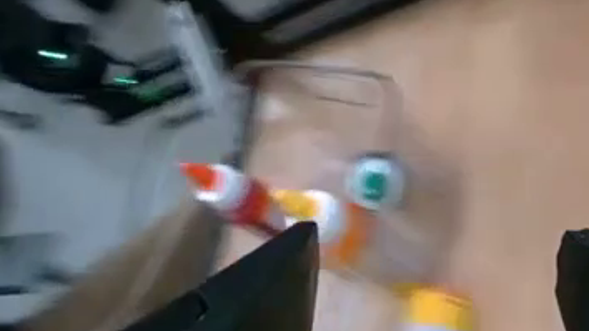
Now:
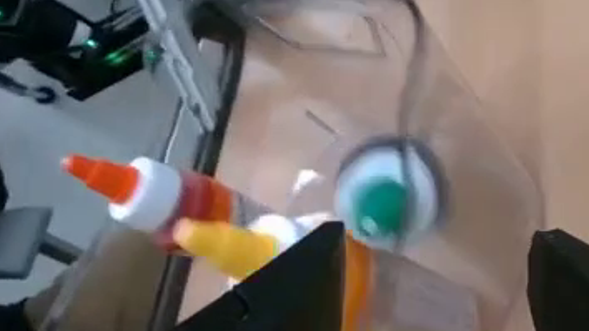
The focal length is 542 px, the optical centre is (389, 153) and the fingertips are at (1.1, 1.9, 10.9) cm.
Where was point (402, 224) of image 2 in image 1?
[387, 194]
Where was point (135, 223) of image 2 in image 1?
[221, 206]
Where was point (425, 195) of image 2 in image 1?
[398, 184]
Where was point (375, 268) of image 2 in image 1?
[369, 218]
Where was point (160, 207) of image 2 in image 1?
[236, 194]
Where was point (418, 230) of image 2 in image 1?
[394, 198]
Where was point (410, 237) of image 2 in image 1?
[390, 201]
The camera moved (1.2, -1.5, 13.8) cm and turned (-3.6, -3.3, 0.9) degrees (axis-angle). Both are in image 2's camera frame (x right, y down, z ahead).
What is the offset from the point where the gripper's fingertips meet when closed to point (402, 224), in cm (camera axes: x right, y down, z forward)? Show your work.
Same point in image 1: (387, 194)
Lens distortion: small
Corrected for the turn = (387, 194) rotated by (3.6, 3.3, -0.9) degrees = (419, 160)
Shift in y = 160 - 224 = -64 px
Pixels from centre = 160 - 153 = 7 px
Depth = (focal length * move down - pixels from centre * move ahead) / shift = (542 * (-1.5) - 7 * 13.8) / (-64) = (-813 - 96.6) / (-64) = -909.6 / (-64) = 14.2 cm
Right of the camera = (x - centre x) * depth / focal length = (402 - 389) * 14.2 / 542 = 0.3 cm
Down from the camera = (y - centre y) * depth / focal length = (224 - 153) * 14.2 / 542 = 1.9 cm
Offset = (right, down, depth) - fingertips = (0.3, 1.9, 14.2) - (1.1, 1.9, 10.9) = (-0.8, 0.0, 3.3) cm
Is that point where the fingertips would close? no
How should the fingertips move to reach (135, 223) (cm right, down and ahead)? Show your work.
Same point in image 1: (221, 206)
Lens distortion: small
Corrected for the turn = (221, 206) rotated by (3.6, 3.3, -0.9) degrees = (256, 174)
Shift in x = 256 - 135 = 121 px
Pixels from centre = 256 - 389 = -133 px
Depth = (focal length * move right - pixels from centre * move ahead) / shift = (542 * 1.2 - (-133) * 13.8) / 121 = (650.4 - (-1835.4)) / 121 = 2485.8 / 121 = 20.5 cm
Right of the camera = (x - centre x) * depth / focal length = (135 - 389) * 20.5 / 542 = -9.6 cm
Down from the camera = (y - centre y) * depth / focal length = (223 - 153) * 20.5 / 542 = 2.6 cm
Offset = (right, down, depth) - fingertips = (-9.6, 2.6, 20.5) - (1.1, 1.9, 10.9) = (-10.7, 0.7, 9.6) cm
Is that point where the fingertips would close? no
